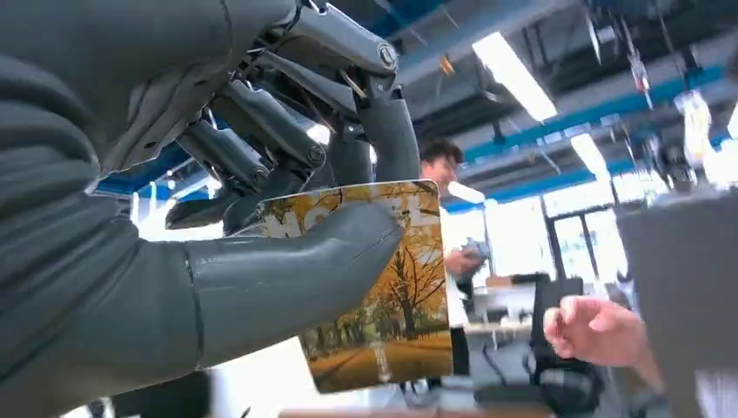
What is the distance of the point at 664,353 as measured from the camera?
18.6 centimetres

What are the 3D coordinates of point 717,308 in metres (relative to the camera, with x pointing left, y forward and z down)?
(-0.158, 0.173, 0.043)

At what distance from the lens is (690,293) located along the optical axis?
0.582 ft

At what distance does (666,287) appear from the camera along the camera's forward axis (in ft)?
0.60

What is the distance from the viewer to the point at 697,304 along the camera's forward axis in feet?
0.58

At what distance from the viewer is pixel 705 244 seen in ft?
0.56

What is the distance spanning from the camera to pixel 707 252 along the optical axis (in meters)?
0.17

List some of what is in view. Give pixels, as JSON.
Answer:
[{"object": "card", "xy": [384, 288]}]

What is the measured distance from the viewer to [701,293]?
175 mm

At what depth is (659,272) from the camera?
0.602ft
